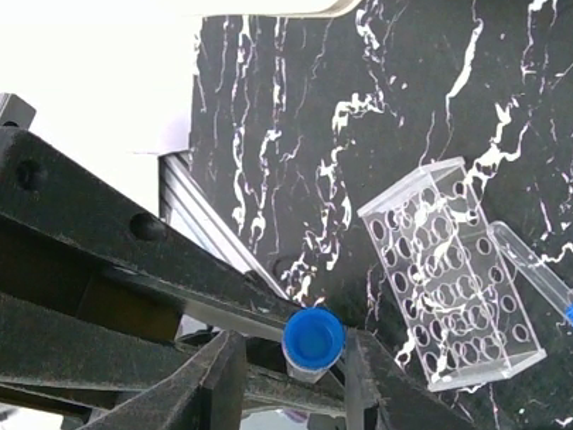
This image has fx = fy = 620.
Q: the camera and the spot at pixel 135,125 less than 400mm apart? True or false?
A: false
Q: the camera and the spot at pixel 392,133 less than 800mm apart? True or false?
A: true
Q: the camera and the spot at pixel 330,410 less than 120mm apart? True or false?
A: false
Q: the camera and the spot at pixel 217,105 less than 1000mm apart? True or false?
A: true
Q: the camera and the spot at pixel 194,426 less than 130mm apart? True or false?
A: true
